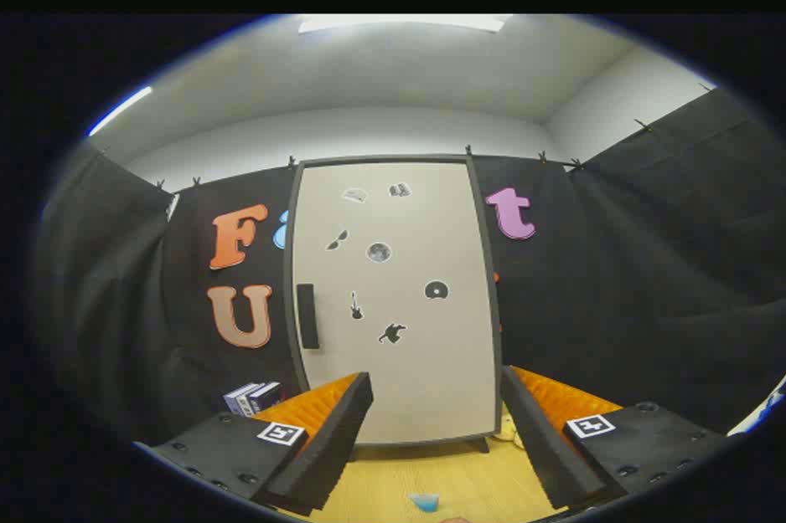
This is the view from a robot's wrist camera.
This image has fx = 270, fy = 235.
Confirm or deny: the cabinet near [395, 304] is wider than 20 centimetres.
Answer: yes
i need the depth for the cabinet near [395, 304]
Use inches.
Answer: 20.1 inches
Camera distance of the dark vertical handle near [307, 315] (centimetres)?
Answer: 46.8 centimetres
